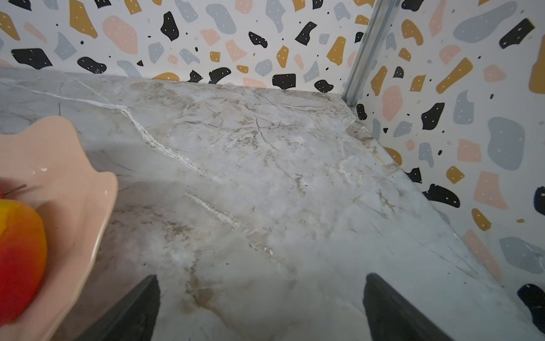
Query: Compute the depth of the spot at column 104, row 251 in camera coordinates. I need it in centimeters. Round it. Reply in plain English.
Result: From the lens, the spot at column 104, row 251 is about 16 centimeters away.
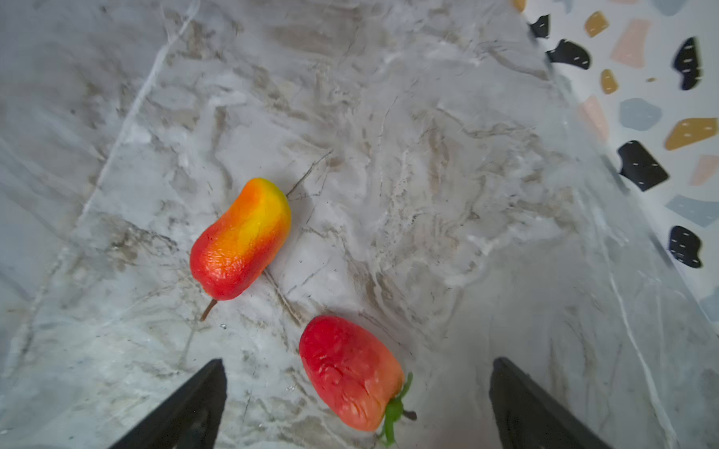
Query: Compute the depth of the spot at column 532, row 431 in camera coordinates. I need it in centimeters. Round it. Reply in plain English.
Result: From the lens, the spot at column 532, row 431 is about 7 centimeters away.
